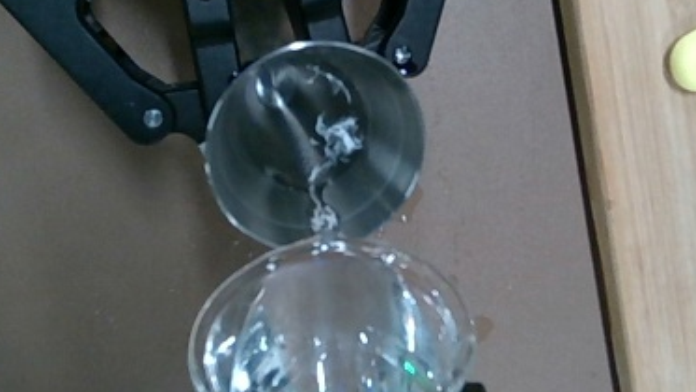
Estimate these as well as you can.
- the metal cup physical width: 48 mm
